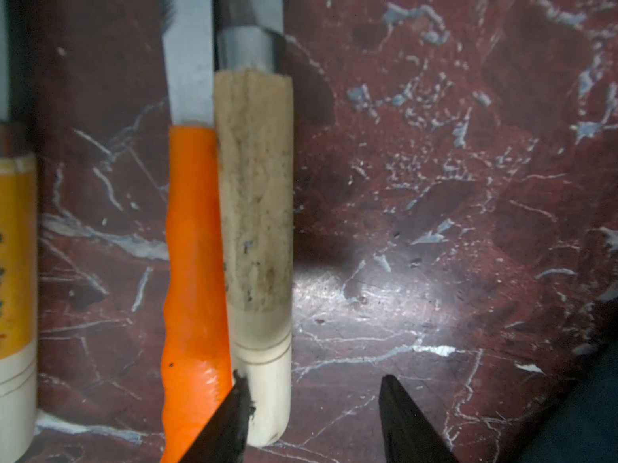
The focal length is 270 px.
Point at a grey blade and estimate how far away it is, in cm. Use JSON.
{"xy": [196, 74], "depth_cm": 7.3}
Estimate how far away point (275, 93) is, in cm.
6.8
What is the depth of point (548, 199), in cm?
10.1
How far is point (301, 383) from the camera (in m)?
0.128
